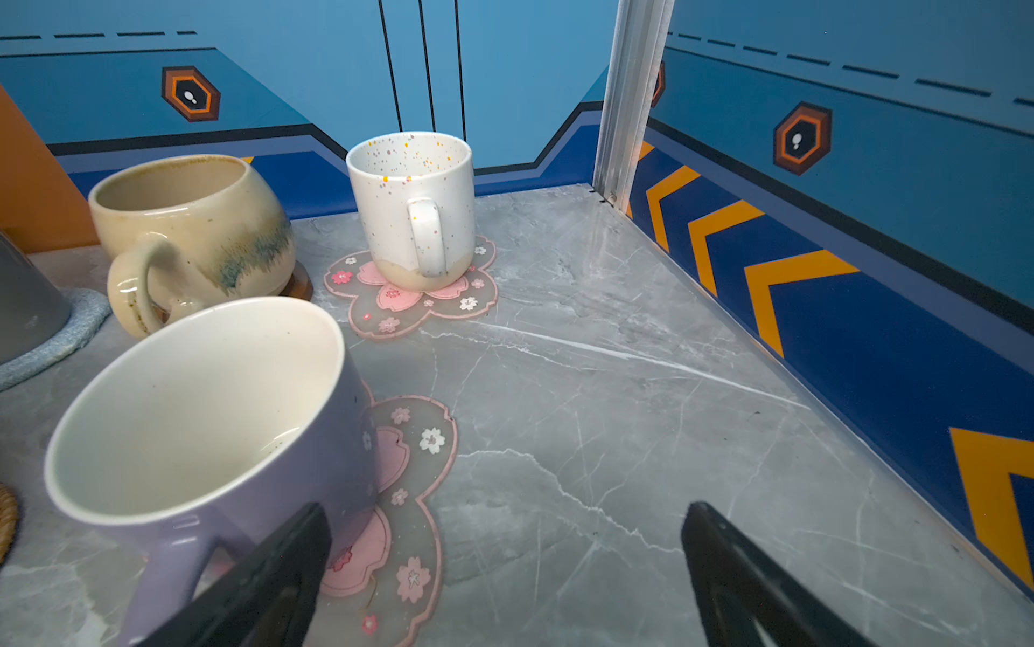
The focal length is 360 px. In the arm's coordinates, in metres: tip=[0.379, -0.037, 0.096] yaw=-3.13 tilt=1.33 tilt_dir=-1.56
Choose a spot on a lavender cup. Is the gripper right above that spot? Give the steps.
Lavender cup: at (196, 425)
Where the gripper would land: (508, 617)
Offset right in the picture ≈ -0.141 m
Offset up in the picture ≈ 0.054 m
Picture right, in the arm's axes = (cos(yaw), sin(yaw)) = (cos(-3.13), sin(-3.13)) = (-1.000, -0.012)
Picture up, in the arm's axes = (-sin(yaw), cos(yaw)) = (0.012, -1.000)
Move = offset right · picture right + offset up · picture up = -0.141 · (-1.000, -0.012) + 0.054 · (0.012, -1.000) = (0.142, -0.052) m
Target = tip + move = (0.379, -0.037) + (0.142, -0.052) = (0.521, -0.089) m
Length of the move = √(0.142² + (-0.052)²) = 0.151 m
Lined up (within 0.02 m)? 0.151 ≥ 0.02, so no
